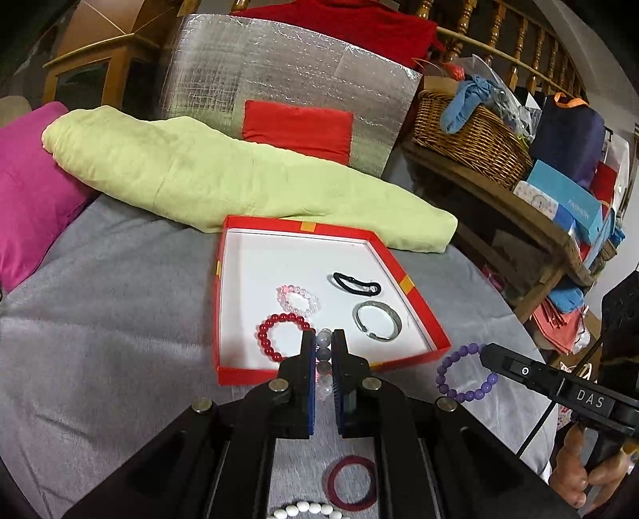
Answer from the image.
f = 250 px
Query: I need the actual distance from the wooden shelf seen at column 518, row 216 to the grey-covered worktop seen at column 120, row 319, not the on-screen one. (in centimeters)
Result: 81.8 cm
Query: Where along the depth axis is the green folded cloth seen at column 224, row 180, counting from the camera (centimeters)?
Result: 34.5 cm
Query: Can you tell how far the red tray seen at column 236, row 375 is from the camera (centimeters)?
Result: 17.8 cm
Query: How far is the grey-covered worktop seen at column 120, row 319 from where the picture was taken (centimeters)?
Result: 19.0 cm
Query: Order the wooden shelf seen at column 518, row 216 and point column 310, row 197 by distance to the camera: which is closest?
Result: Point column 310, row 197
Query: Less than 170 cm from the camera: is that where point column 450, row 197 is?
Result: Yes
